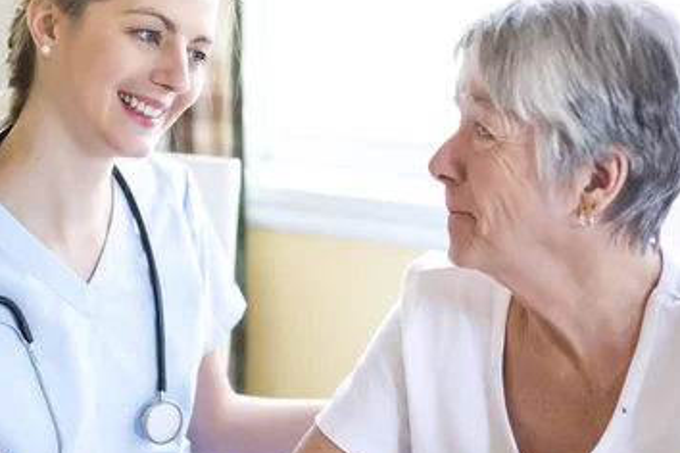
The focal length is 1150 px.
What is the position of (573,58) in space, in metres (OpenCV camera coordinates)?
(0.22, -0.16, 1.09)

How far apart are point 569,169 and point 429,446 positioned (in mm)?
345

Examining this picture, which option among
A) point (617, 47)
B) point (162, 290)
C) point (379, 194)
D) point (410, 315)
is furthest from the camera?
point (379, 194)

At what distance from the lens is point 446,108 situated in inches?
86.8

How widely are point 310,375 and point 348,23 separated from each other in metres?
0.69

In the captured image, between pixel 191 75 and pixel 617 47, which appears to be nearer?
pixel 617 47

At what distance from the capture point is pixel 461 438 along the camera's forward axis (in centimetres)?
124

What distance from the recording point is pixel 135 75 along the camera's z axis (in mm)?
1409

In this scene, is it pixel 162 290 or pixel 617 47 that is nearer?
pixel 617 47

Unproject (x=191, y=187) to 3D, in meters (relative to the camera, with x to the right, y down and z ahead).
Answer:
(-0.21, -0.06, 1.65)

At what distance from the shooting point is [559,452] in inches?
46.8

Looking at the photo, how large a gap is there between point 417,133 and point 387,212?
28 cm

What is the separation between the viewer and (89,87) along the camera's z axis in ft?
4.58

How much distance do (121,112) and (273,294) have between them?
811 mm

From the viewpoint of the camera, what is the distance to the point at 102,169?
1.47m

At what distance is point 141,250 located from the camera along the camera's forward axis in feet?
5.01

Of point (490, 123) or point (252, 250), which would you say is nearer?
point (490, 123)

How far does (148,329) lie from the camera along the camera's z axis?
1486mm

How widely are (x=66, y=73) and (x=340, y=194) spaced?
716mm

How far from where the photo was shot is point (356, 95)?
2.27 meters

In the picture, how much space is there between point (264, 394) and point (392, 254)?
16.3 inches

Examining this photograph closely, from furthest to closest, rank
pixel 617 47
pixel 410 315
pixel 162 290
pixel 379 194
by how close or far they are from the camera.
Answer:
pixel 379 194 > pixel 162 290 > pixel 410 315 > pixel 617 47

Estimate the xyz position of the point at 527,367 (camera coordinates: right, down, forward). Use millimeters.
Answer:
(204, 154, 1246)
